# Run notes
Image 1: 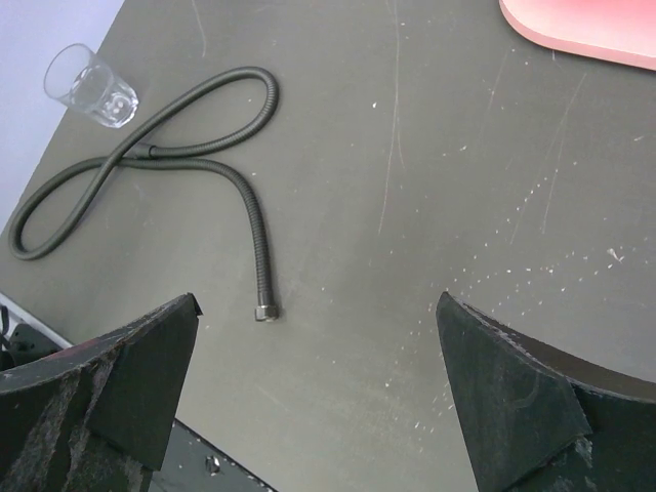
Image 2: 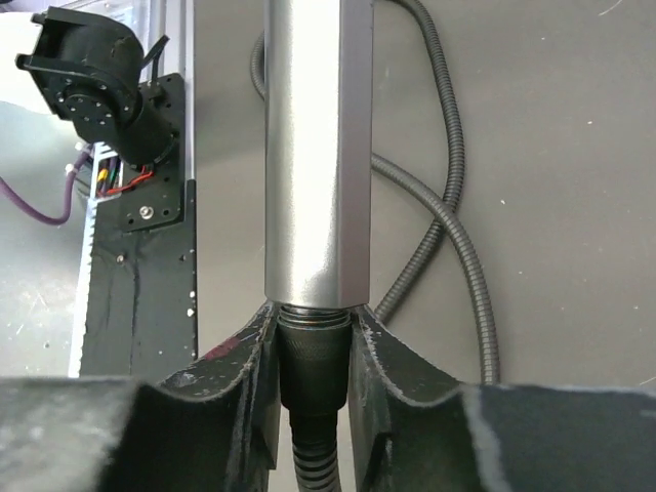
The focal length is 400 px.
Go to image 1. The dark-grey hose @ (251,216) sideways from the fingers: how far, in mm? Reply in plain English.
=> The left/right displacement of the dark-grey hose @ (251,216) relative to the tool tip is 82 mm left.
